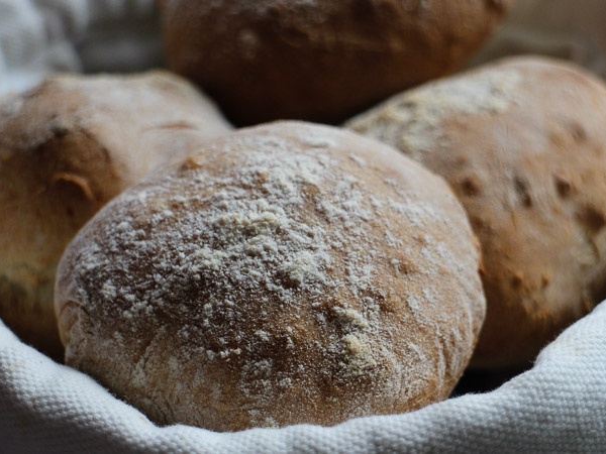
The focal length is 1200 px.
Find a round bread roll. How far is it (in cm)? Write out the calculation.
Location: (277, 282)
Edges: (56, 304), (477, 267)
Span in pixels = sqrt((477 - 56)^2 + (304 - 267)^2) = 423 px
Physical span ≈ 9.5 cm
Depth = focal length * physical span / span in pixels = 1200 * 9.5 / 423 = 27.0 cm
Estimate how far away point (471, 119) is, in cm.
33.6
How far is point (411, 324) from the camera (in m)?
0.27
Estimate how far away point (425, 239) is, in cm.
28.1
